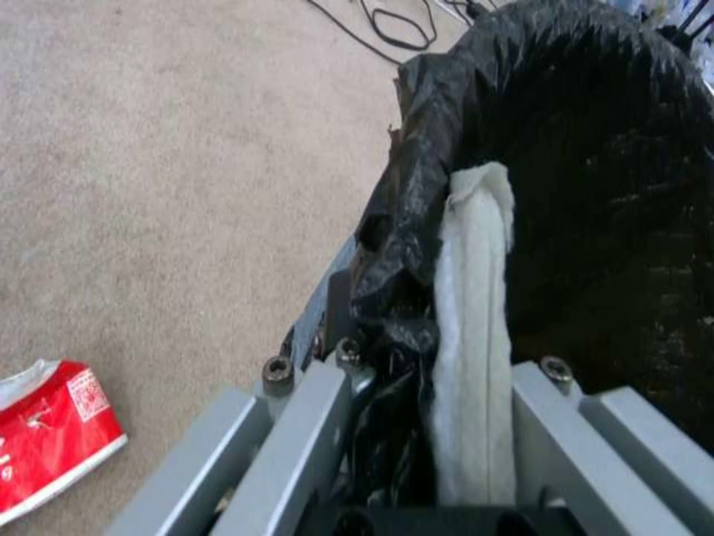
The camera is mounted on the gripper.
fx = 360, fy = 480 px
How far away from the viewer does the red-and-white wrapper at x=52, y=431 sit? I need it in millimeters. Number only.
334
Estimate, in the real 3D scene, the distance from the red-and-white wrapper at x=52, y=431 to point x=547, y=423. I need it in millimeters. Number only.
423
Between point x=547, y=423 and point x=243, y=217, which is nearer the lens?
point x=547, y=423
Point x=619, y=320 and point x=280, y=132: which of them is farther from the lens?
point x=280, y=132
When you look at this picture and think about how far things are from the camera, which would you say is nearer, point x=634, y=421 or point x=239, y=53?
point x=634, y=421
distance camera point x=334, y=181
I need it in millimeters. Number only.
674
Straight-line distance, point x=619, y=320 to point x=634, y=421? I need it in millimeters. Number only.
142
